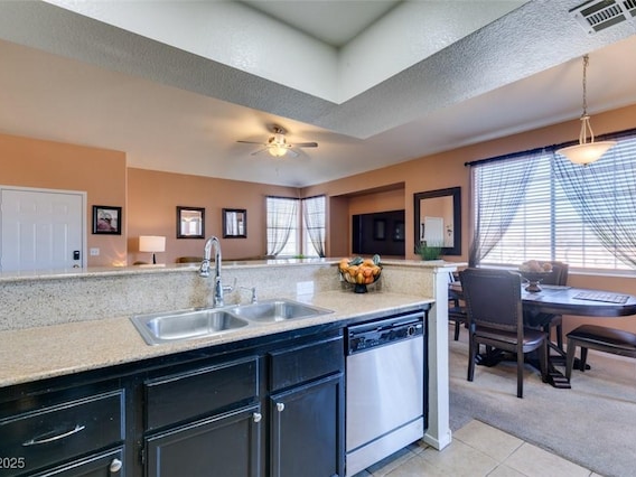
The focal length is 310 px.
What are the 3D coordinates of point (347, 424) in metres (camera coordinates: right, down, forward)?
(0.16, 1.00, 1.67)

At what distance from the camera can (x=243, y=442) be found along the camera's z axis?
134 centimetres

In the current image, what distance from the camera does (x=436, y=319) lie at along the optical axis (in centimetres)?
201

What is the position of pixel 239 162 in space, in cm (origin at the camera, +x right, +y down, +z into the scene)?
(-152, -146, 601)

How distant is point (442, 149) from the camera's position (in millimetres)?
4940

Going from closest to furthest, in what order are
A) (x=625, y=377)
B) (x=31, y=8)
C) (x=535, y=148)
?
(x=31, y=8) < (x=625, y=377) < (x=535, y=148)

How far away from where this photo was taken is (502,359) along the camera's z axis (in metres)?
3.37

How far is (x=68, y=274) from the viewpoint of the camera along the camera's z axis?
1524 millimetres

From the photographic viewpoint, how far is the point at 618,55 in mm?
2567

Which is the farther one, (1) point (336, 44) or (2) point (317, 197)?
(2) point (317, 197)

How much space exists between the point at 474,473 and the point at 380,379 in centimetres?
75

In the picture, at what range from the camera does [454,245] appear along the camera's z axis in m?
4.84

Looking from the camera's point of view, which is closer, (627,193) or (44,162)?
(627,193)

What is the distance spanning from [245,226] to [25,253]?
3.76 m

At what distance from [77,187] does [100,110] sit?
1529 millimetres

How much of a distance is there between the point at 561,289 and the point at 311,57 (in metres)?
3.27

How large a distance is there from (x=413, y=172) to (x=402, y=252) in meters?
1.50

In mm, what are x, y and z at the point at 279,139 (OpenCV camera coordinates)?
(-542, -1405, 4407)

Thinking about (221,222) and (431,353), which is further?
(221,222)

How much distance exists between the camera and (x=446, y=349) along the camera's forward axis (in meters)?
2.05

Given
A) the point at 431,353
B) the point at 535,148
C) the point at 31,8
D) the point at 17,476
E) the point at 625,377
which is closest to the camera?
the point at 17,476

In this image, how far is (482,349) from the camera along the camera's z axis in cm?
378

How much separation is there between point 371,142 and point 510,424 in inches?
152
